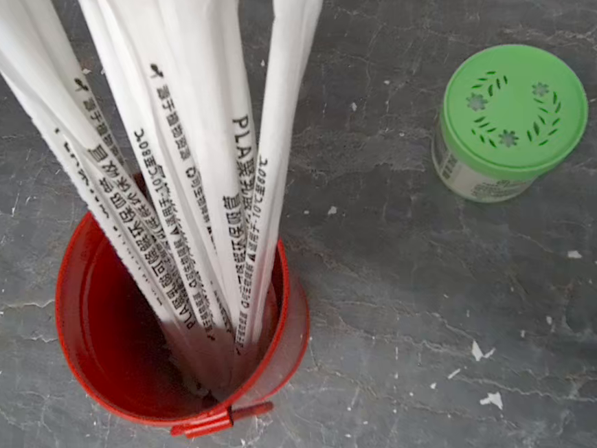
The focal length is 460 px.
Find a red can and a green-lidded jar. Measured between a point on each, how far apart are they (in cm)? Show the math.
Red can: pixel (108, 327), depth ≈ 20.9 cm
Green-lidded jar: pixel (511, 124), depth ≈ 23.5 cm
Offset in the image plane ≈ 21.7 cm
Depth offset = 23.5 - 20.9 = 2.6 cm
Straight-line distance = √(offset in the image plane² + depth offset²) = √(21.7² + 2.6²) = 21.9 cm
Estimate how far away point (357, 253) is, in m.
0.282
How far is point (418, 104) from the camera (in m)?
0.298
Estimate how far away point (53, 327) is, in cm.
30.5
